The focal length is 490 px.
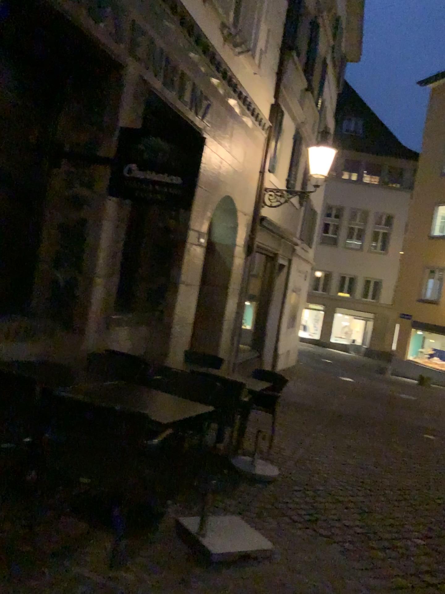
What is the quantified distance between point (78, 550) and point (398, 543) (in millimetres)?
2105

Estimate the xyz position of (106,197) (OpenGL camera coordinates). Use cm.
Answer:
(-105, 85, -446)

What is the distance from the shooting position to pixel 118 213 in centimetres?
466

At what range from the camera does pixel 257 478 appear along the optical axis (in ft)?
13.6

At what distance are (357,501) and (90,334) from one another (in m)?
2.67

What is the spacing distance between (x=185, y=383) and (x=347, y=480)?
176 cm

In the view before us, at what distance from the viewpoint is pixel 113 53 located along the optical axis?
4.07 metres

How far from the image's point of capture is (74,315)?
4453 millimetres

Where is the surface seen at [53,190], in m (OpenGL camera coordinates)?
(-1.52, 0.90, -4.43)

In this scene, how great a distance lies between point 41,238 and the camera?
4422 mm

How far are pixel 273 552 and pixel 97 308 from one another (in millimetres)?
2562

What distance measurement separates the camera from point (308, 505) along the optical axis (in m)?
3.70

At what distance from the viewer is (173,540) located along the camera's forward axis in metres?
2.78

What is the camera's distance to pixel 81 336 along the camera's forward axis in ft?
14.4

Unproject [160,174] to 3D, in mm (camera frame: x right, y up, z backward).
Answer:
(-509, 960, -4051)

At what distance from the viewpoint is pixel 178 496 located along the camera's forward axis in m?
3.44
